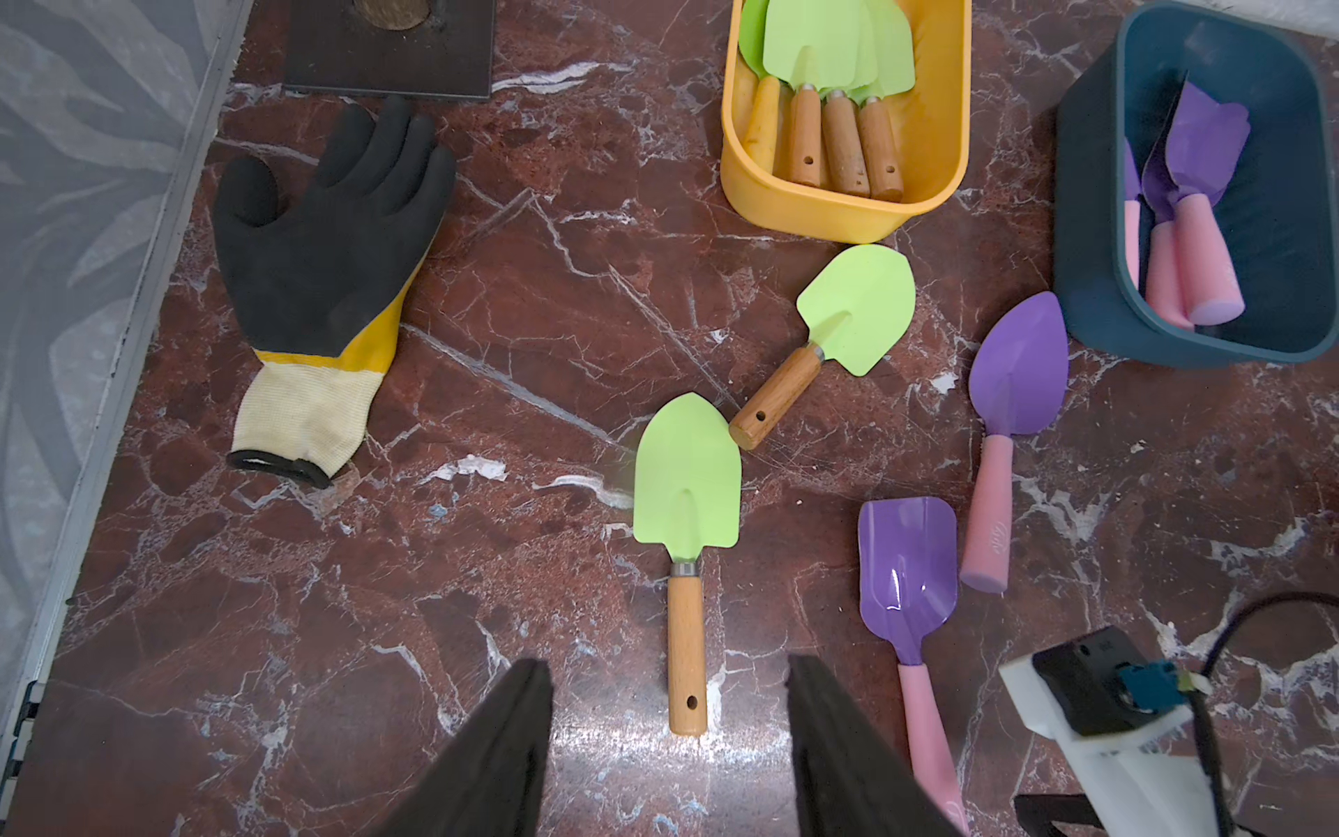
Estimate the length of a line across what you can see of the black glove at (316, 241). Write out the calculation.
Actual span ≈ 23.6 cm
Edges: (235, 468), (364, 109)
Span in the image = √((364 − 235)² + (468 − 109)²) = 381 px
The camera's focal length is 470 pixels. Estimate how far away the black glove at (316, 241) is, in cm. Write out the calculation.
Distance from the camera = focal length × actual span / span in the image = 470 × 23.6 / 381 = 29.1 cm
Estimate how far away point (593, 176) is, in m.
0.35
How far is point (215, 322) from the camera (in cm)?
30.9
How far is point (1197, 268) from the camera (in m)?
0.34
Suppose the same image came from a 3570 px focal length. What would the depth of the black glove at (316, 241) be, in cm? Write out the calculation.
Distance from the camera = focal length × actual span / span in the image = 3570 × 23.6 / 381 = 221.1 cm
